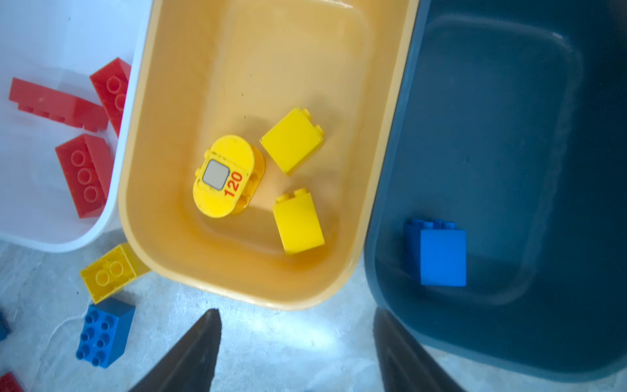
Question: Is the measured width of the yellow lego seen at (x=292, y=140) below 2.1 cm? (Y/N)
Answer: N.

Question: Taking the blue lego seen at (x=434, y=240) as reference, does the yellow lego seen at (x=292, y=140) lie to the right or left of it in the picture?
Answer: Left.

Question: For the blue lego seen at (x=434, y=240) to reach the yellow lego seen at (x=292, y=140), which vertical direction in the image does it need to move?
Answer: Up.

